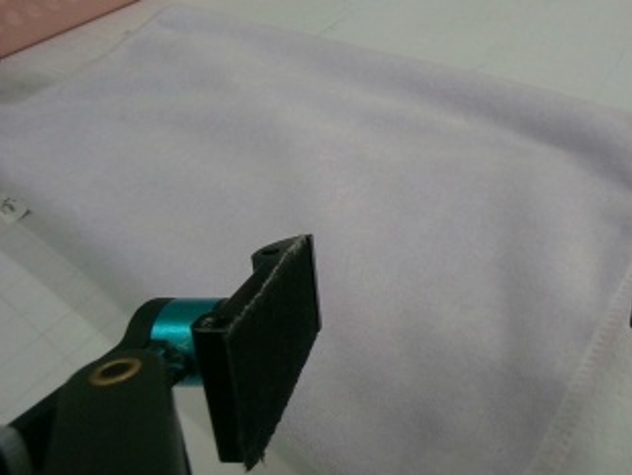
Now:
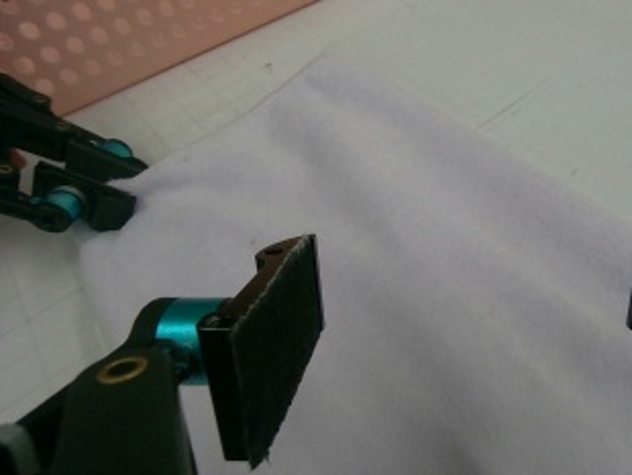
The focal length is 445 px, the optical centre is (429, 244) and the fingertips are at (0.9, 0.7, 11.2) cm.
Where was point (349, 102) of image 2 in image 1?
[197, 31]
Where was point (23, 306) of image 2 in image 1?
out of view
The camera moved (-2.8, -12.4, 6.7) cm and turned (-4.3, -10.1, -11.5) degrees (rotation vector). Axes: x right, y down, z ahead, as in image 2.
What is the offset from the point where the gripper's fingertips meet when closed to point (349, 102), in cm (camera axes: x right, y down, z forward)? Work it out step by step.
Same point in image 1: (197, 31)
Lens distortion: small
Without the rotation = (197, 31) rotated by (4.3, 10.1, 11.5) degrees = (329, -30)
Disparity in y = -30 - 102 = -132 px
Pixels from centre = -30 - 244 = -274 px
Depth = (focal length · move down - pixels from centre · move ahead) / disparity = (445 · (-12.4) - (-274) · 6.7) / (-132) = (-5518 - (-1835.8)) / (-132) = -3682.2 / (-132) = 27.9 cm
Right of the camera = (x - centre x) · depth / focal length = (349 - 429) · 27.9 / 445 = -5.0 cm
Down from the camera = (y - centre y) · depth / focal length = (102 - 244) · 27.9 / 445 = -8.9 cm
From the fingertips = (right, down, depth) - fingertips = (-5.0, -8.9, 27.9) - (0.9, 0.7, 11.2) = (-5.9, -9.6, 16.7) cm
Is that point where the fingertips would close? no
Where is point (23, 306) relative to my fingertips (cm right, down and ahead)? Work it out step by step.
Same point in image 1: out of view, so can't triangulate
Depth by eye ≈ 20.4 cm
Right of the camera ≈ -18.8 cm
Down from the camera ≈ 2.9 cm
From the fingertips = (right, down, depth) - fingertips = (-18.8, 2.9, 20.4) - (0.9, 0.7, 11.2) = (-19.7, 2.2, 9.2) cm
Is that point where the fingertips would close? no
